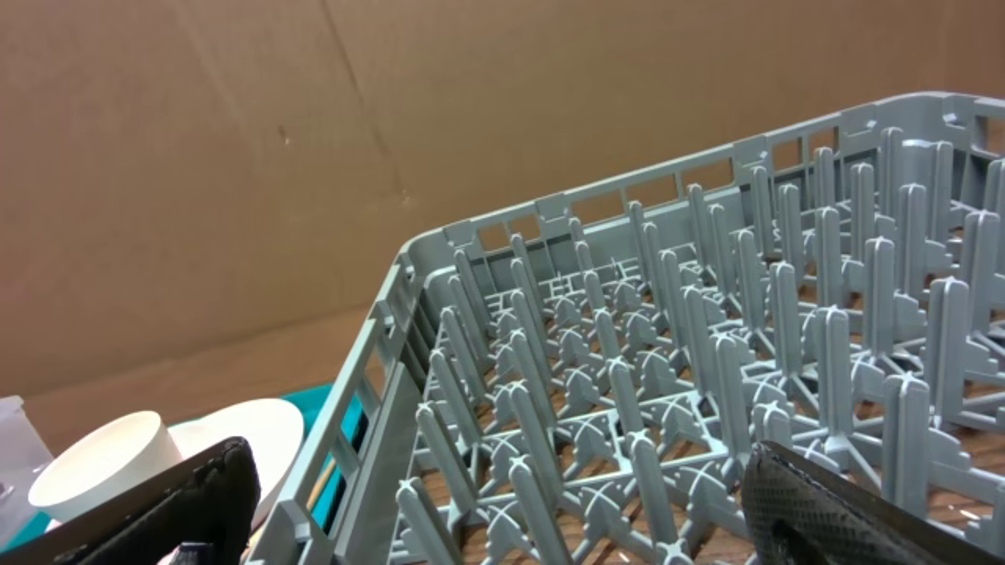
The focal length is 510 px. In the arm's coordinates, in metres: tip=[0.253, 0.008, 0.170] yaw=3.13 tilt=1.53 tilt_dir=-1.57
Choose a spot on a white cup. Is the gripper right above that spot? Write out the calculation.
White cup: pixel (127, 449)
Spot straight below the gripper: below the picture
Error right in the picture ≈ -0.279 m
Error up in the picture ≈ 0.168 m
Picture right, in the arm's axes = (cos(yaw), sin(yaw)) = (cos(3.13), sin(3.13)) = (-1.000, 0.012)
Picture up, in the arm's axes = (-sin(yaw), cos(yaw)) = (-0.012, -1.000)
Move = error right * picture right + error up * picture up = -0.279 * (-1.000, 0.012) + 0.168 * (-0.012, -1.000) = (0.277, -0.171) m
Goal = tip + move = (0.253, 0.008) + (0.277, -0.171) = (0.530, -0.163) m
Length of the move = sqrt(0.277^2 + (-0.171)^2) = 0.326 m
Lined up (within 0.02 m)? 0.326 >= 0.02, so no
